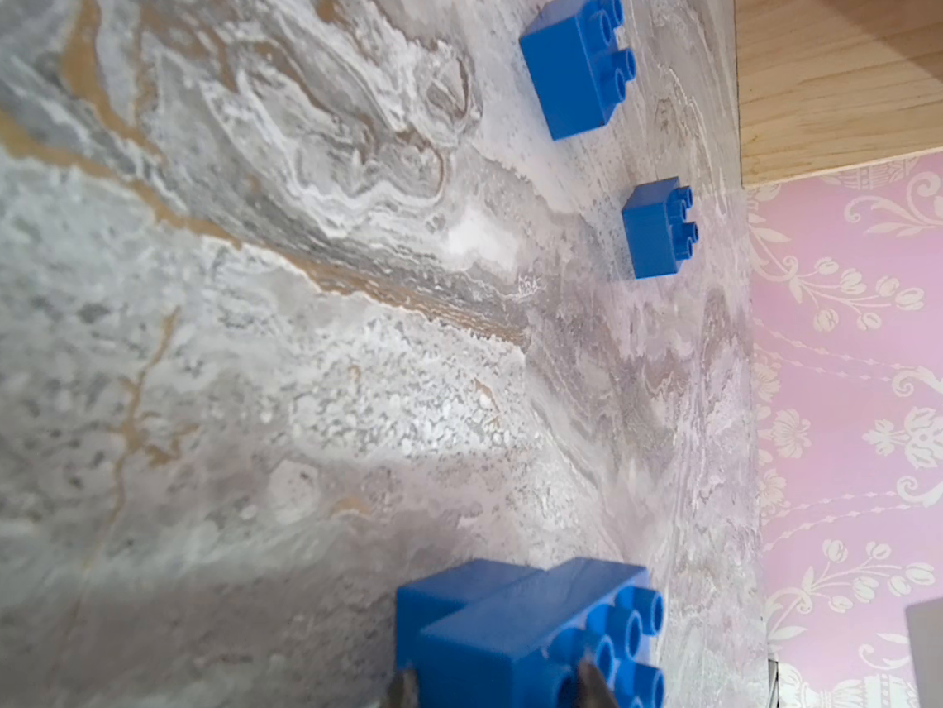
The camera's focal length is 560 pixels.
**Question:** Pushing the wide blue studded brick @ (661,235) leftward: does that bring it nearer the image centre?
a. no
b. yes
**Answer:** b

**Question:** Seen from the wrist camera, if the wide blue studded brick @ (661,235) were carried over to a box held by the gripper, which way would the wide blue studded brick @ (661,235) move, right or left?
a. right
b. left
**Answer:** b

